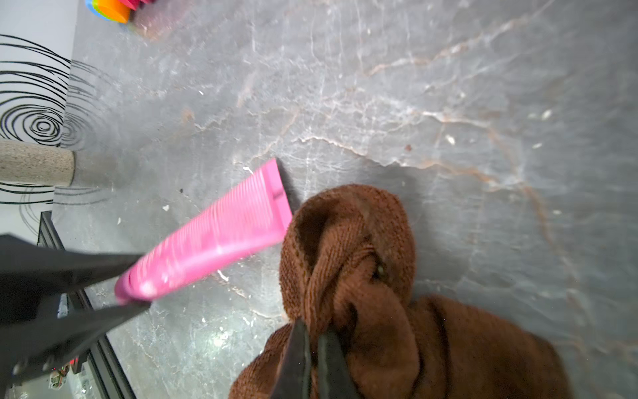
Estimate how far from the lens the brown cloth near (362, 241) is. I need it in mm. around 85 mm
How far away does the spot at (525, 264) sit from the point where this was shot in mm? around 77 mm
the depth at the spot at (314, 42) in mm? around 128 mm
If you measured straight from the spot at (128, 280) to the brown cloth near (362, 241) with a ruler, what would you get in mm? around 170 mm
